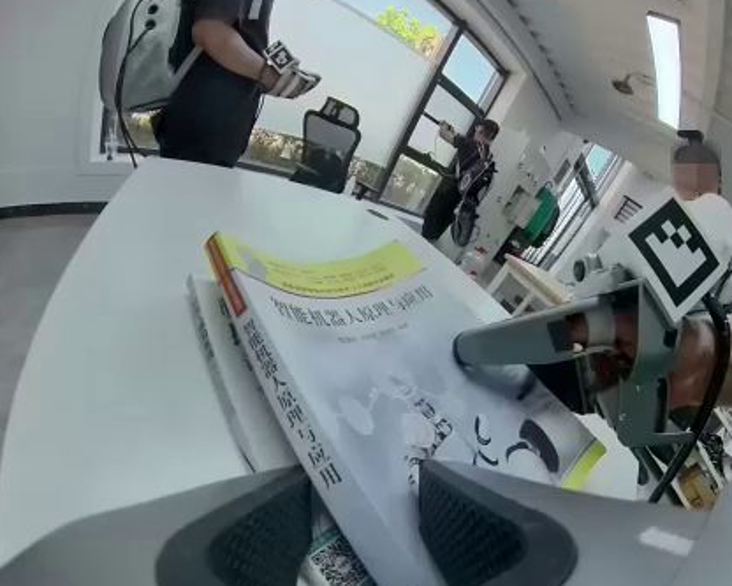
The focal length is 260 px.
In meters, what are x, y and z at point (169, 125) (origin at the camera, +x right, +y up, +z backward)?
(-0.558, 0.511, -0.621)

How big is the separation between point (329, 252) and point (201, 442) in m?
0.272

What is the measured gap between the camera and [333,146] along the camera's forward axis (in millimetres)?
2013

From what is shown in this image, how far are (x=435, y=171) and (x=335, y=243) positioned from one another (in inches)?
128.75

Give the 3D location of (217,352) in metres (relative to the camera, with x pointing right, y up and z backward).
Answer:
(-0.084, -0.032, -0.134)

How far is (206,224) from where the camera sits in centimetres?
27.1

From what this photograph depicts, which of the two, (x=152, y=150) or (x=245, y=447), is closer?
(x=245, y=447)

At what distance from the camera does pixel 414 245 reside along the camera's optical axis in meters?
0.562

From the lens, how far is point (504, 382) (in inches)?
6.70

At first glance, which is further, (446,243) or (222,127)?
(446,243)

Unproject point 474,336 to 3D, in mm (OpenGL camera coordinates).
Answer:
(70, -27, -163)

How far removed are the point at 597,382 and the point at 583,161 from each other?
21.101ft

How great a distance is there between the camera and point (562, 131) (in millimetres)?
3232

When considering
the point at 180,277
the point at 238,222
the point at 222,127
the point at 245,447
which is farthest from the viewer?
the point at 222,127

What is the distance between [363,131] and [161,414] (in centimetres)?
288.7

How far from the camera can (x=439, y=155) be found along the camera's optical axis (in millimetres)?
3038

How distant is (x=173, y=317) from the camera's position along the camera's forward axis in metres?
0.148

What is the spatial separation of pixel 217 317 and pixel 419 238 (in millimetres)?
549

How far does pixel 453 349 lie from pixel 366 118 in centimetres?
281.4

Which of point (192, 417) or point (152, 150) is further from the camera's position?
point (152, 150)

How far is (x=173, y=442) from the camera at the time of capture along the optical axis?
0.090 metres

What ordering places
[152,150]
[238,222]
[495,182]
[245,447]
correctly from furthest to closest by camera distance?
[495,182] > [152,150] > [238,222] > [245,447]

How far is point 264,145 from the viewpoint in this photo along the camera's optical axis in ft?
6.992
